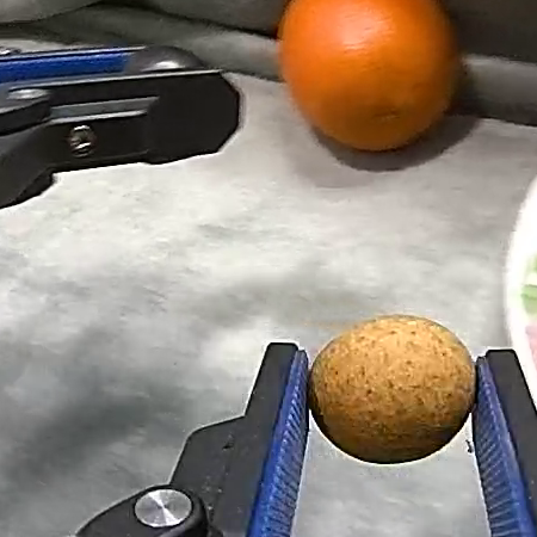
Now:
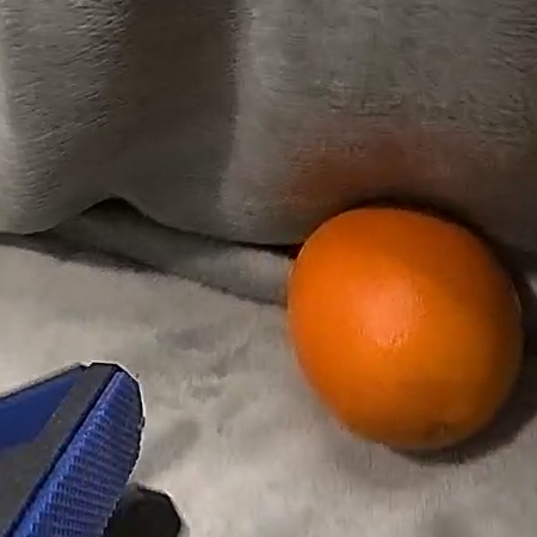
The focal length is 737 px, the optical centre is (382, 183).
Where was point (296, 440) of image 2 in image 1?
[263, 155]
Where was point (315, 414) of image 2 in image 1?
[283, 135]
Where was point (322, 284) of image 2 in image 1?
[316, 5]
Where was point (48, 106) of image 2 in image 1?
out of view
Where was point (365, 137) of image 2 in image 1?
out of view
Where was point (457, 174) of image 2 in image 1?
out of view
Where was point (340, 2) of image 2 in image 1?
out of view
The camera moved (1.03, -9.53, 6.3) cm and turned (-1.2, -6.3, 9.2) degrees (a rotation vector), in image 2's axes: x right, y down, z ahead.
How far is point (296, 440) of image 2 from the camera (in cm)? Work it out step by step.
Match in image 1: (263, 155)
Lens distortion: too large to triangulate
Estimated depth ≈ 22.7 cm
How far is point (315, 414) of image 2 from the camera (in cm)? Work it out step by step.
Match in image 1: (283, 135)
Lens distortion: too large to triangulate
Estimated depth ≈ 23.2 cm
